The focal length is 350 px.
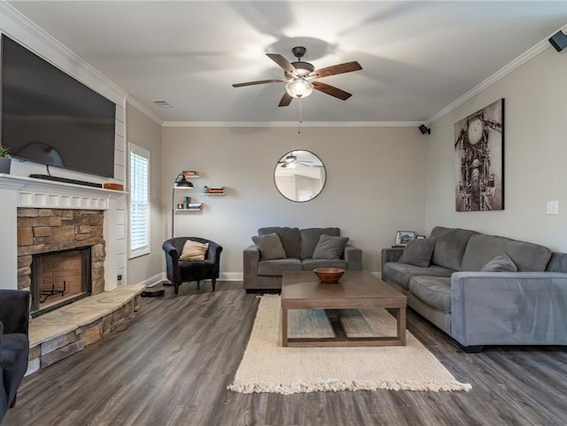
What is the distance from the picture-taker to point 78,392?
231cm

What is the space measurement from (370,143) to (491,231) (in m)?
2.60

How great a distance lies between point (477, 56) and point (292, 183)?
3312 millimetres

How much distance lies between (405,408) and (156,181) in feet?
16.7

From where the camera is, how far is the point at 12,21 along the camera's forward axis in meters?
2.83

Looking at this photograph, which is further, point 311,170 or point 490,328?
point 311,170

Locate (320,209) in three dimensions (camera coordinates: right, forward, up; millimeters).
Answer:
(651, 6110, 61)

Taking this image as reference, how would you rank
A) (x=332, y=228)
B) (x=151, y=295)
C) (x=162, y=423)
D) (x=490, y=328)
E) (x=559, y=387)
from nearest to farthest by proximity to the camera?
(x=162, y=423), (x=559, y=387), (x=490, y=328), (x=151, y=295), (x=332, y=228)

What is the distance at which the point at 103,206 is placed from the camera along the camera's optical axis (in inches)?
162

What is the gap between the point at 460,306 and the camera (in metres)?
2.92

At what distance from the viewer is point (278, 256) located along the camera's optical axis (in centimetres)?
528

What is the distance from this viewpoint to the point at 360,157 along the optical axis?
6118 mm

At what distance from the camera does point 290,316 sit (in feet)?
13.0

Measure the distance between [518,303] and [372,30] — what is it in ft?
8.50

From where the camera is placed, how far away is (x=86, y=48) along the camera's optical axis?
3.41m

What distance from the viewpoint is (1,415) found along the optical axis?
5.57 ft

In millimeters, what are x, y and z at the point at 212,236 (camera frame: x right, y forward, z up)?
(-1240, 6112, -407)

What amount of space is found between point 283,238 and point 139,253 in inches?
86.9

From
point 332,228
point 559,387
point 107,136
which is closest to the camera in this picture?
point 559,387

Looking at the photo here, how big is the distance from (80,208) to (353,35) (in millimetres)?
3186

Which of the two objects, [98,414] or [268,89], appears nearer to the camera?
[98,414]

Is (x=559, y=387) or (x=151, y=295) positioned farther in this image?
(x=151, y=295)

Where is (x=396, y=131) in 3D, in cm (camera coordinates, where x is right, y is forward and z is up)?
(198, 612, 142)
